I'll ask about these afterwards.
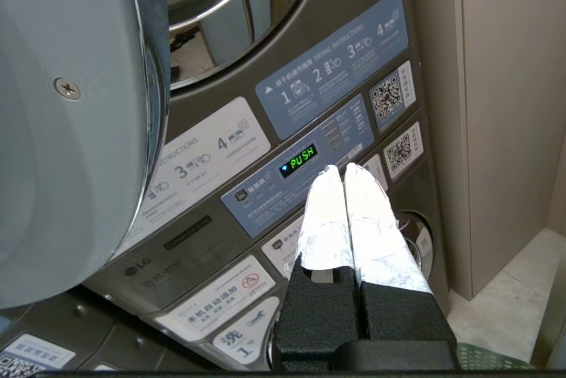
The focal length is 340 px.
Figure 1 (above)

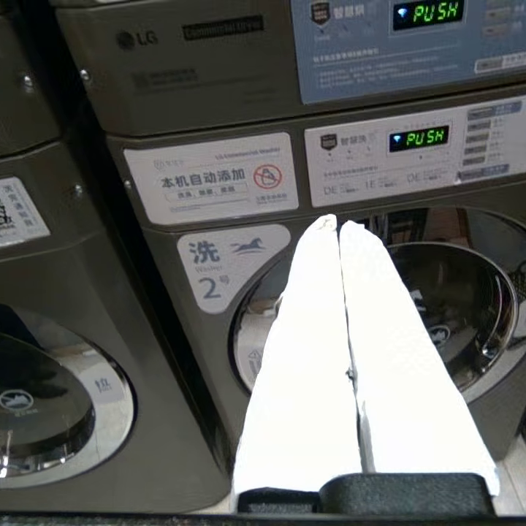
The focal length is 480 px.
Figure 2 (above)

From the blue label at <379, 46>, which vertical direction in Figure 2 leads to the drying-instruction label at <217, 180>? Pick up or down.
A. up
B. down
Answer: B. down
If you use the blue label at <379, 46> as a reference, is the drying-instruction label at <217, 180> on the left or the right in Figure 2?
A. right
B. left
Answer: B. left
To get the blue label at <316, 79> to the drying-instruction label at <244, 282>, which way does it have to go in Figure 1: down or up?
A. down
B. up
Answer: A. down
